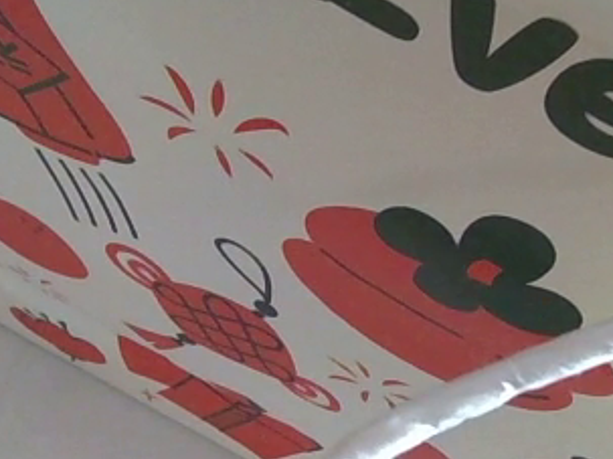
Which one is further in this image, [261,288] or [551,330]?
[261,288]

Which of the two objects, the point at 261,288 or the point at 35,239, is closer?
the point at 261,288

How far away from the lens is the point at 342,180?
0.11 meters

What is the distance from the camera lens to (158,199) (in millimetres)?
147

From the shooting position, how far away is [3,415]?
0.936 ft

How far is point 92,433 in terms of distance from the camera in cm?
28.9

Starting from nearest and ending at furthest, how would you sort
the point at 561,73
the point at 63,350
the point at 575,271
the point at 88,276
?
the point at 561,73, the point at 575,271, the point at 88,276, the point at 63,350

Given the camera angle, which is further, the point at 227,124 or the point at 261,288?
the point at 261,288

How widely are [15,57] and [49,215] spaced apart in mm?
57

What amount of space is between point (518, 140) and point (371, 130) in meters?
0.02

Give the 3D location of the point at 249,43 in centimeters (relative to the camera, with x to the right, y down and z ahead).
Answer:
(-0.7, -2.3, 10.0)

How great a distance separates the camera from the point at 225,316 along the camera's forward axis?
0.18 metres

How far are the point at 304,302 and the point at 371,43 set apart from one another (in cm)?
7.2

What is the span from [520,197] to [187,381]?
16.1 cm

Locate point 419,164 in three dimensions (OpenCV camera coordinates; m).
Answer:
(0.015, -0.008, 0.104)

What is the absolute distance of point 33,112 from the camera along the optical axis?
5.63 inches

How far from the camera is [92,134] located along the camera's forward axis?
0.14m

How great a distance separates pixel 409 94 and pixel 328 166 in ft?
0.07

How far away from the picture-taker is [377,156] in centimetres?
10.7

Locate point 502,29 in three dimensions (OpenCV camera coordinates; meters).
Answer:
(0.020, -0.020, 0.081)

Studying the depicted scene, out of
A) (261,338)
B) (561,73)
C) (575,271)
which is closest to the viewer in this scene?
(561,73)

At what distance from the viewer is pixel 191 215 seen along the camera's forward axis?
0.481 feet

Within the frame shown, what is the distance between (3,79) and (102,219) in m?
0.04
